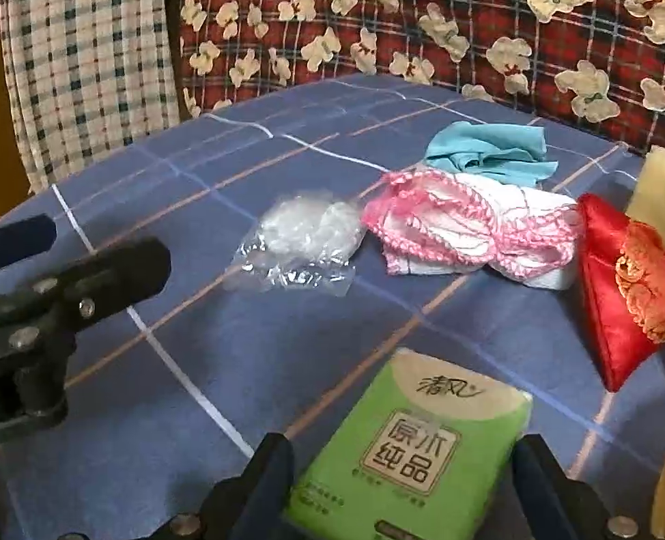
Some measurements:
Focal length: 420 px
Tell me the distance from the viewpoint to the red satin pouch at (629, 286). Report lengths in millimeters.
142 millimeters
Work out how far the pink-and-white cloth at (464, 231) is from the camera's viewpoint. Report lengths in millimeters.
177 millimeters
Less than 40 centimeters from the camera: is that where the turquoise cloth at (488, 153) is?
yes
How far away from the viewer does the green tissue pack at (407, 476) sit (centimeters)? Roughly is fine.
10 centimeters
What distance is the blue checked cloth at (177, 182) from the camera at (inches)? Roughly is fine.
12 inches
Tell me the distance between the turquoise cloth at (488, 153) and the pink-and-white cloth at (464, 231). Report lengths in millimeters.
70 millimeters
